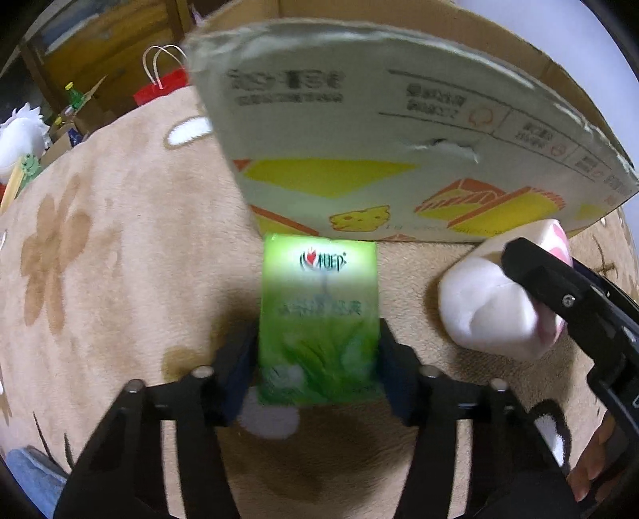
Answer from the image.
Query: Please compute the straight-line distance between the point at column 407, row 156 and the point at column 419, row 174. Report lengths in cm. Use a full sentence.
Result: The segment joining the point at column 407, row 156 and the point at column 419, row 174 has a length of 1.1 centimetres.
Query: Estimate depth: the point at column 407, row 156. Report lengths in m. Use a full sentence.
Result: Relative to the camera, the point at column 407, row 156 sits at a depth of 0.062 metres.
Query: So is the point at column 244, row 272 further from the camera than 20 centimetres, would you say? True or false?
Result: false
